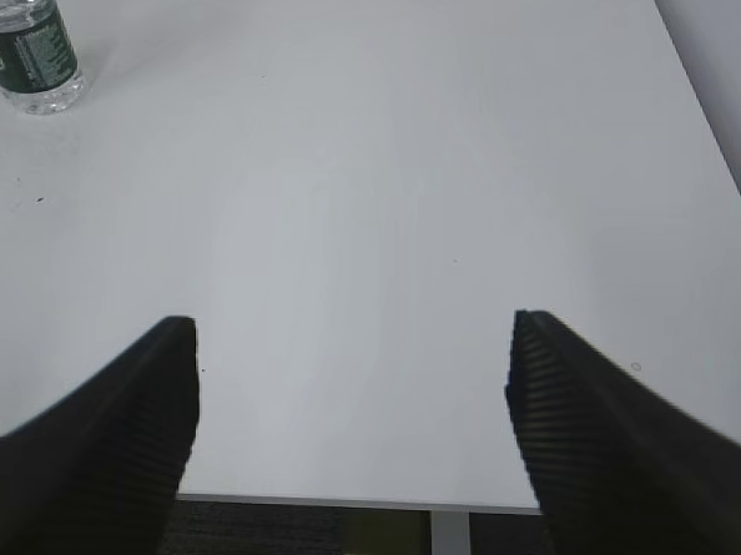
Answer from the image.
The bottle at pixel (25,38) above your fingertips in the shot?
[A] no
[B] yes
[B] yes

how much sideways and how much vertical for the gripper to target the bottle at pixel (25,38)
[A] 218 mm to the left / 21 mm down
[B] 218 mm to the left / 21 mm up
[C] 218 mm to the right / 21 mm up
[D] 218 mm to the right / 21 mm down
[B] 218 mm to the left / 21 mm up

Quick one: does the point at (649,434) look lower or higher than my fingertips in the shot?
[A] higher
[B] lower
[B] lower

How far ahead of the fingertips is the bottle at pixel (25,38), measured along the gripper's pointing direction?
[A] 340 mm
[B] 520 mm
[A] 340 mm

